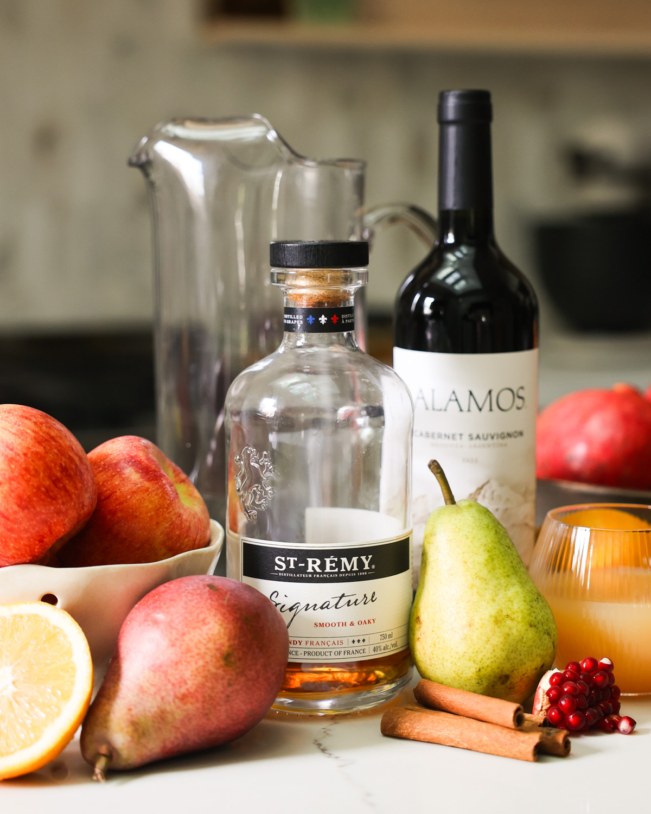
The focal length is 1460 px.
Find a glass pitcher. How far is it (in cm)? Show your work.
Location: (230, 265)
Endpoints: (178, 464), (269, 125)
Size in the image = sqrt((269 - 178)^2 + (464 - 125)^2) = 351 px
True size: about 19.8 cm
Distance = focal length * true size / size in the image = 1460 * 19.8 / 351 = 82.4 cm
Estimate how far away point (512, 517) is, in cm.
75.5
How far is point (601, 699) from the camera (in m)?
0.650
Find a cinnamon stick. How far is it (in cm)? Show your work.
Location: (460, 732)
Endpoints: (382, 719), (538, 746)
Size in the image = sqrt((538 - 382)^2 + (746 - 719)^2) = 158 px
True size: about 6.8 cm
Distance = focal length * true size / size in the image = 1460 * 6.8 / 158 = 62.8 cm
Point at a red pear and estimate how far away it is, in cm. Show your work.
Location: (187, 672)
Endpoints: (88, 760), (268, 601)
Size in the image = sqrt((268 - 88)^2 + (760 - 601)^2) = 240 px
True size: about 10.1 cm
Distance = focal length * true size / size in the image = 1460 * 10.1 / 240 = 61.4 cm
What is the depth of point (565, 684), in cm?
64.0
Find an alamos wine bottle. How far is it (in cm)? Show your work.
Location: (471, 341)
Endpoints: (455, 90), (527, 563)
Size in the image = sqrt((527 - 455)^2 + (563 - 90)^2) = 478 px
True size: about 24.5 cm
Distance = focal length * true size / size in the image = 1460 * 24.5 / 478 = 74.8 cm
